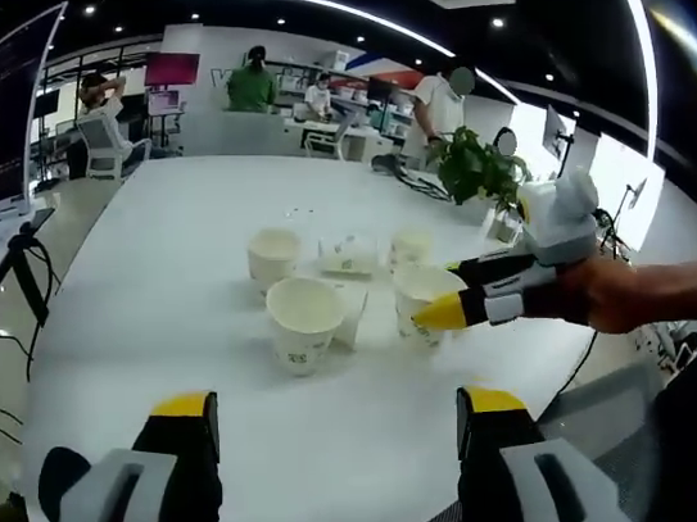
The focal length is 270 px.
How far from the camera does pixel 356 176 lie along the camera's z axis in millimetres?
1025

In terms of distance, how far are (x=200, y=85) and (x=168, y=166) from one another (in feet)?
12.40

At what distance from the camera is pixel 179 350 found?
0.24 meters

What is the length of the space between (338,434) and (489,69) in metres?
5.99

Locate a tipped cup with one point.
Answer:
[349,313]

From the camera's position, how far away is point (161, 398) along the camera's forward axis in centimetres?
19.2

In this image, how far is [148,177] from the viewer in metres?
0.65

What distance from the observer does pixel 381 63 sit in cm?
469.0

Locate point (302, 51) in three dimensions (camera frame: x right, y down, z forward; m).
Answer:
(-0.782, -3.818, 3.817)

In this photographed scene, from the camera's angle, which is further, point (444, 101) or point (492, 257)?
point (444, 101)

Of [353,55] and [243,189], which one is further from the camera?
[353,55]

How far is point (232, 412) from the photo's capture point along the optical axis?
20.9 centimetres

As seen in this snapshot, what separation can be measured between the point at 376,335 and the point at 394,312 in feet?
0.19

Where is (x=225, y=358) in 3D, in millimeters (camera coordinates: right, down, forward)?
(-132, 104, 257)

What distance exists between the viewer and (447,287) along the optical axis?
10.59 inches

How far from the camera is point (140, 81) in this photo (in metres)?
2.49

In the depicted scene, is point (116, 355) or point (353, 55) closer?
point (116, 355)

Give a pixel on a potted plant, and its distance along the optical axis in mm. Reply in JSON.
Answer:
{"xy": [476, 166], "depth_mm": 731}

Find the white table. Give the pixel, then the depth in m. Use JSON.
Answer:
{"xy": [162, 280], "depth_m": 0.326}

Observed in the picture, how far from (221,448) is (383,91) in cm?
451.3
